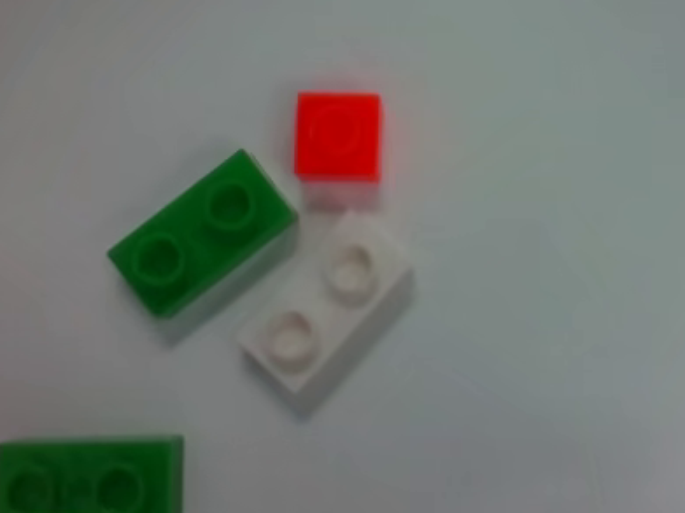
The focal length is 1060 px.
> Do you know how wide the green block located at x=202, y=231 is? (in m) Digits only.
0.016
> Please estimate the real-world length of the green block located at x=202, y=231, taking its longest visible dimension. (in m) Digits only.
0.031
> Depth reading at the red block located at x=337, y=133? (in m) Digits only.
0.195
